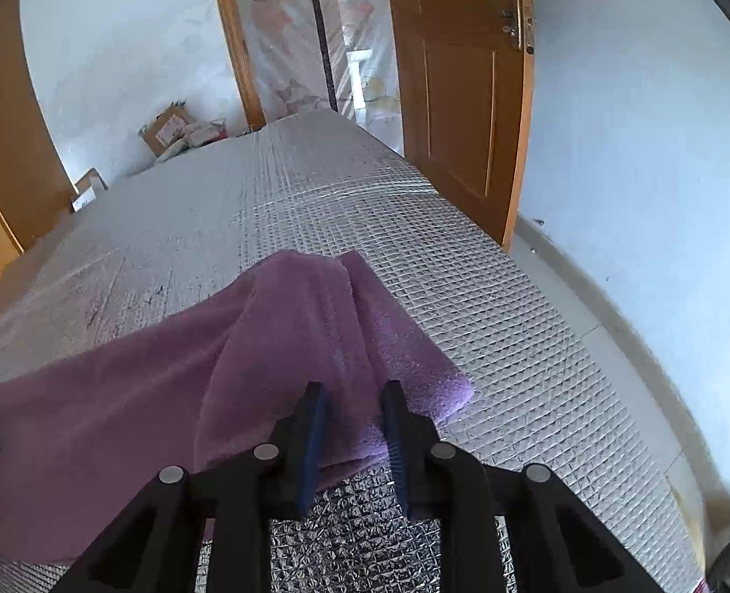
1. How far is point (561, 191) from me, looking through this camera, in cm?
I'd estimate 101.0 cm.
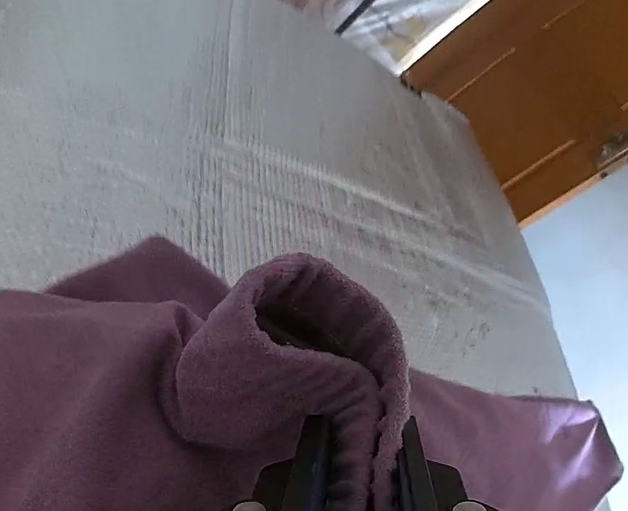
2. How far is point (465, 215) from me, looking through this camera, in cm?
I'd estimate 50.0 cm.
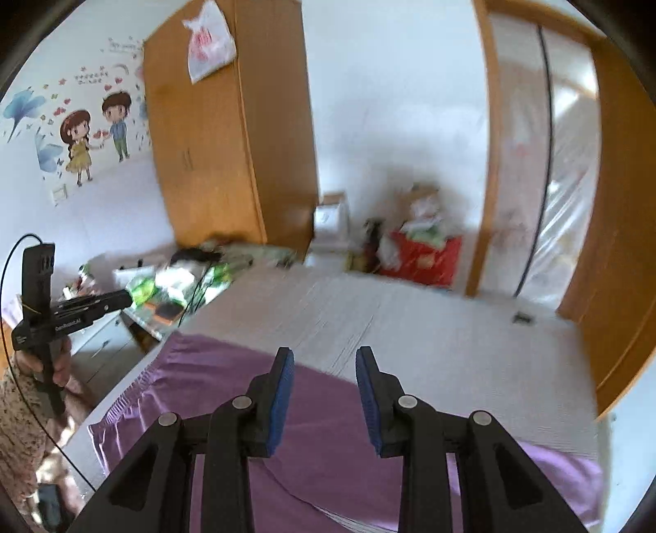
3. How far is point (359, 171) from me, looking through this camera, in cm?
I'd estimate 128.4 cm.
